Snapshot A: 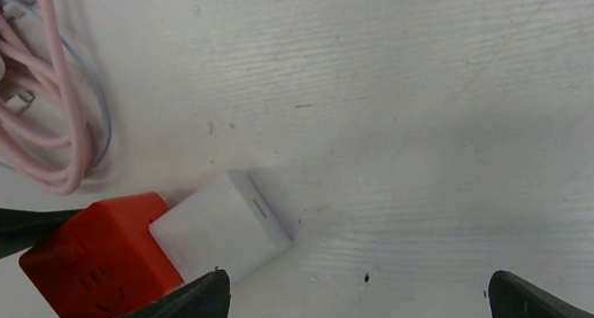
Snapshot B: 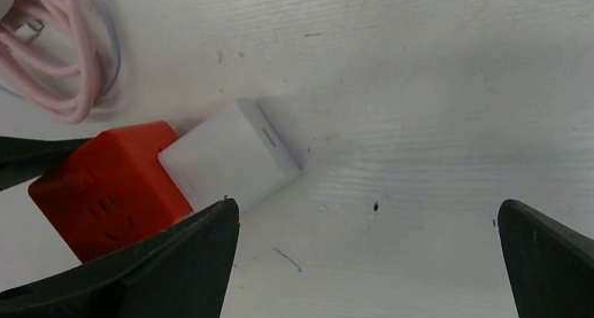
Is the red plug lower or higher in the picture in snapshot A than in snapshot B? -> lower
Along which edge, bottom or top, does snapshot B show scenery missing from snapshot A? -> bottom
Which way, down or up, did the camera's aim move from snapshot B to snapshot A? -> up
